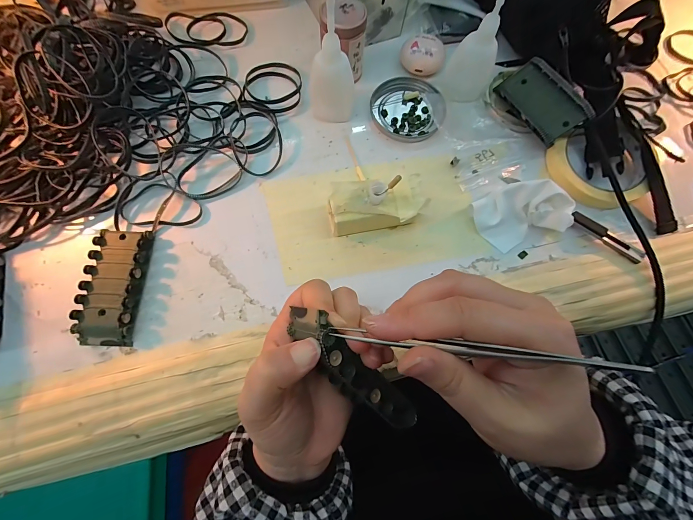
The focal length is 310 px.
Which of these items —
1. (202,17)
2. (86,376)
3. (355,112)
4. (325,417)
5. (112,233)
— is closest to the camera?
(325,417)

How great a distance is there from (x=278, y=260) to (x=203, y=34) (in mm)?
294

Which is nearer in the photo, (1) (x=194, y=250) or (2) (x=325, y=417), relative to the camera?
(2) (x=325, y=417)

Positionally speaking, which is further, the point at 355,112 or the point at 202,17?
the point at 202,17

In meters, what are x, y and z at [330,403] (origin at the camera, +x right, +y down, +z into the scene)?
(-0.010, 0.095, 0.204)

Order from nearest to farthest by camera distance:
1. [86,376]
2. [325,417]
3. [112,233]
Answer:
1. [325,417]
2. [86,376]
3. [112,233]

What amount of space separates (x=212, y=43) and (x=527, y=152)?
36.7 cm

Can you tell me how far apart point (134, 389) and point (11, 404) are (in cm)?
9.4

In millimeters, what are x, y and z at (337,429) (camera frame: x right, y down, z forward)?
(-6, 111, 201)

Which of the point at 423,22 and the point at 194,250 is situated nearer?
the point at 194,250

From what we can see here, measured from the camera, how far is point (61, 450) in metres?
0.226

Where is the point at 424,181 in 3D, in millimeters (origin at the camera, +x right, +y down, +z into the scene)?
(77, -77, 301)

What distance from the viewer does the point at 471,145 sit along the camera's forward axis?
29.5 centimetres

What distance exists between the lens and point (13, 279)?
0.269m

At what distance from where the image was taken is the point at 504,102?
1.102 feet

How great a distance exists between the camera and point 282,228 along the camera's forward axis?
0.949 feet

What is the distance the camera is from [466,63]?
30.5 centimetres

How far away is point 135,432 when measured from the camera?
23.1 cm

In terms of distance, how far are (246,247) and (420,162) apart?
188mm

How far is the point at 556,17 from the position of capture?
304mm

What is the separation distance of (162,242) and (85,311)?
7.9 centimetres

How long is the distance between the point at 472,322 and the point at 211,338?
213 millimetres

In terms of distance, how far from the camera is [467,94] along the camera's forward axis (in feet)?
1.077
